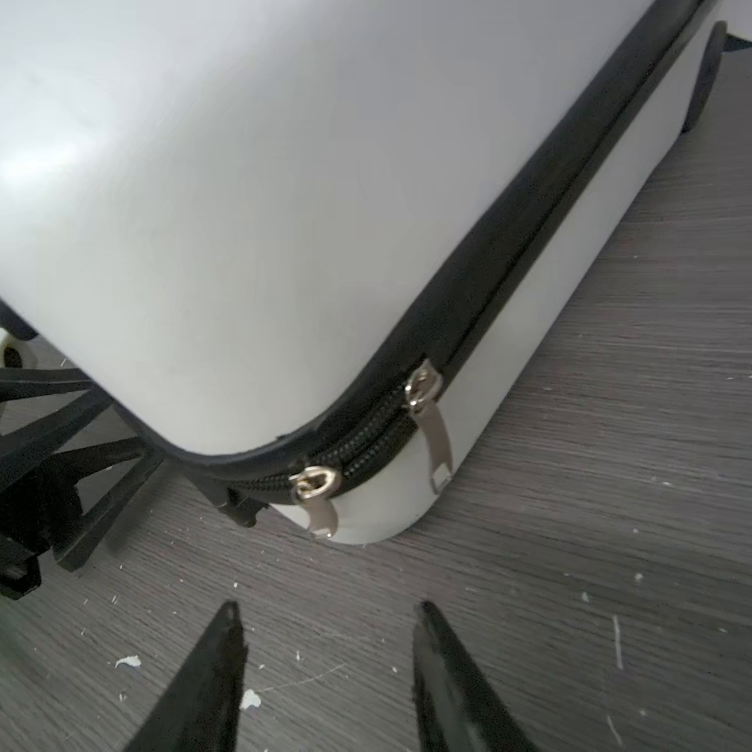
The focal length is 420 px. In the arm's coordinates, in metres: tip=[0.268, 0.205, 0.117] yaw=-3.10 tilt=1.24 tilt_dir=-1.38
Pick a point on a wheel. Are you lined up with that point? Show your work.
Wheel: pixel (709, 66)
Where the gripper would land if it went straight down: (428, 691)
Gap right in the picture ≈ 0.221 m
Gap up in the picture ≈ 0.266 m
Picture right, in the arm's axes = (cos(yaw), sin(yaw)) = (cos(-3.10), sin(-3.10)) = (-0.999, -0.042)
Picture up, in the arm's axes = (-sin(yaw), cos(yaw)) = (0.042, -0.999)
Move = gap right * picture right + gap up * picture up = 0.221 * (-0.999, -0.042) + 0.266 * (0.042, -0.999) = (-0.210, -0.275) m
New position = tip + move = (0.268, 0.205) + (-0.210, -0.275) = (0.058, -0.070) m
Distance to move = sqrt((-0.210)^2 + (-0.275)^2) = 0.346 m
Lined up (within 0.02 m)? 0.346 >= 0.02, so no
